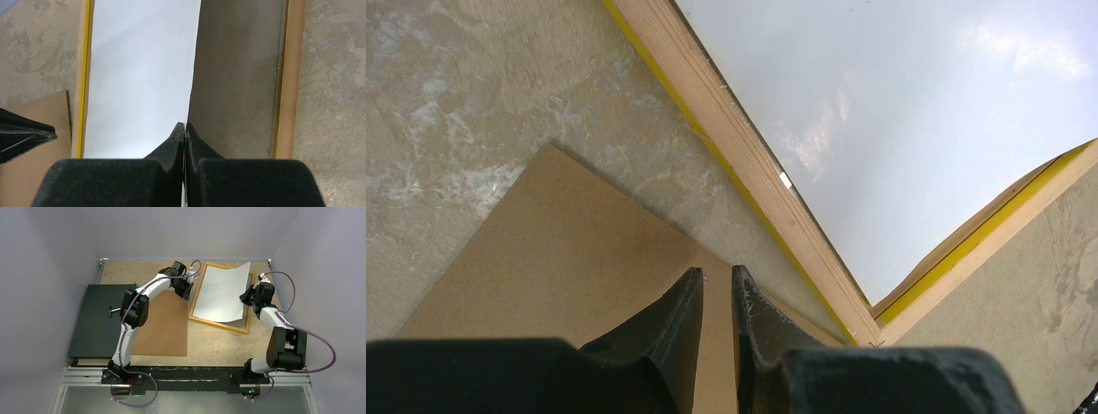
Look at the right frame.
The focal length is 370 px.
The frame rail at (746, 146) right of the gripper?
yep

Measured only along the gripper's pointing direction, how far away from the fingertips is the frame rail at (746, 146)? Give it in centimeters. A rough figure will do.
About 4 cm along the axis.

